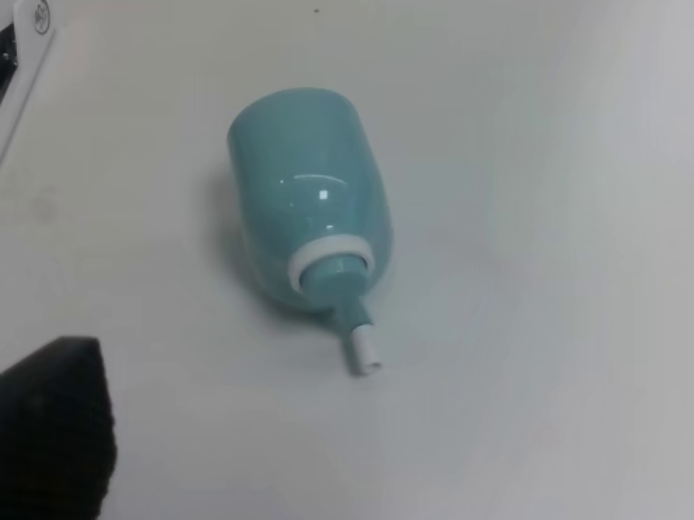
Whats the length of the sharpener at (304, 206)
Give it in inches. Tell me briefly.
around 4.5 in
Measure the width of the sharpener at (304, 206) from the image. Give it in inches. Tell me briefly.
2.4 in or so.
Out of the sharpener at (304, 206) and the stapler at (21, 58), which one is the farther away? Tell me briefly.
the stapler
